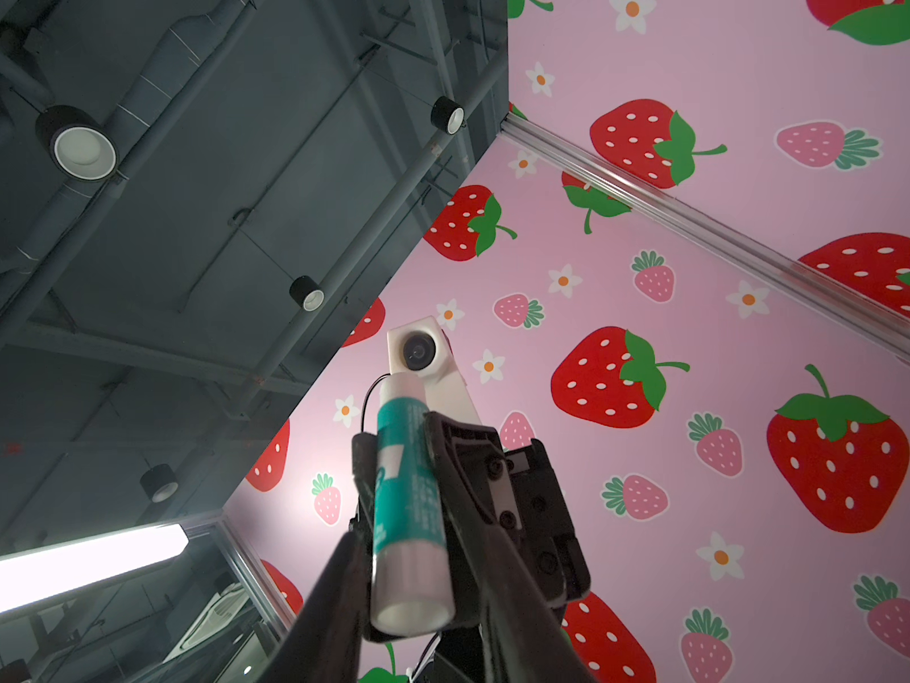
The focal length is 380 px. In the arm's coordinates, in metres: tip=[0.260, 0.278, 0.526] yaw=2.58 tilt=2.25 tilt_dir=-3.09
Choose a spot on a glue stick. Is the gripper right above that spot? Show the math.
Glue stick: at (405, 502)
Where the gripper would land: (422, 553)
Offset right in the picture ≈ 0.005 m, ignoring height (the point only appears left of the landing spot because of the viewpoint)
Offset up in the picture ≈ 0.005 m
Picture right, in the arm's axes = (cos(yaw), sin(yaw)) = (cos(2.58), sin(2.58)) = (-0.846, 0.533)
Picture up, in the arm's axes = (-sin(yaw), cos(yaw)) = (-0.533, -0.846)
Move = offset right × picture right + offset up × picture up = 0.005 × (-0.846, 0.533) + 0.005 × (-0.533, -0.846) = (-0.007, -0.002) m
Goal = tip + move = (0.260, 0.278) + (-0.007, -0.002) = (0.253, 0.276) m
Length of the move = √((-0.007)² + (-0.002)²) = 0.007 m
Lined up (within 0.02 m)? 0.007 < 0.02, so yes
